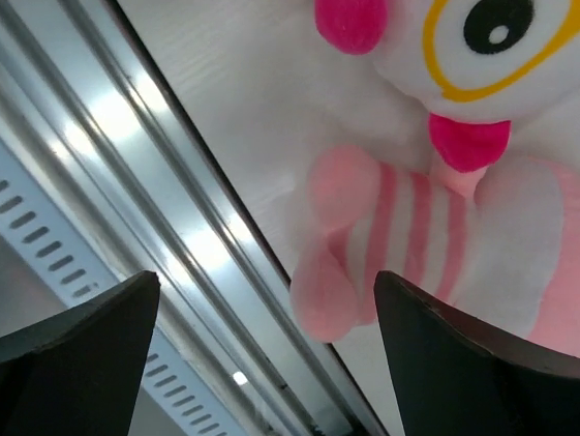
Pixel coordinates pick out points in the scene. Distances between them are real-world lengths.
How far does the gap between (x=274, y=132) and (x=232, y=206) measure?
0.050 metres

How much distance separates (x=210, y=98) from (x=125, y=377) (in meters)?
0.150

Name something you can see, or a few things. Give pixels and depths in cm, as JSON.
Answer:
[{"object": "pale pink striped toy", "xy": [410, 240], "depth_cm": 19.7}]

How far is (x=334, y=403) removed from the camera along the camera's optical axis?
30.8 centimetres

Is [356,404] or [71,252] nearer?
[71,252]

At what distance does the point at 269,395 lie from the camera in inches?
11.72

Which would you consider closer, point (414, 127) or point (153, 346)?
point (414, 127)

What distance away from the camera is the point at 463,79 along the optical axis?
0.503 feet

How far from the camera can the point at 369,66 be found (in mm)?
218

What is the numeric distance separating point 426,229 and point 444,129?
47 mm

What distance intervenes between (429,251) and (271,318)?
121 millimetres

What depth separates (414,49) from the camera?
0.153 meters

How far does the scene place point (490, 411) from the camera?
7.2 cm

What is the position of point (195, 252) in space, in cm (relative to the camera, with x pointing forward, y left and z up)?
(24.8, 5.8, -2.1)

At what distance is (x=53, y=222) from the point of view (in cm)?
23.1

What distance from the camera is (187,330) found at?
26.9cm

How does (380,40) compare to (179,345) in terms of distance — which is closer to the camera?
(380,40)

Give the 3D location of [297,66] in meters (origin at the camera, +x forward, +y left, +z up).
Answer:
(0.214, -0.004, 0.079)
